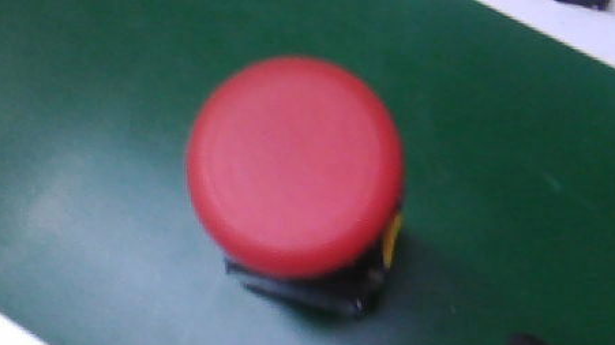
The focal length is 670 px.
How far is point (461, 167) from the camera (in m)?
0.189
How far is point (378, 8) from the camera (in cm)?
20.3
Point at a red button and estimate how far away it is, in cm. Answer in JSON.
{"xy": [295, 150], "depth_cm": 10.4}
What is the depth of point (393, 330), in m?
0.179
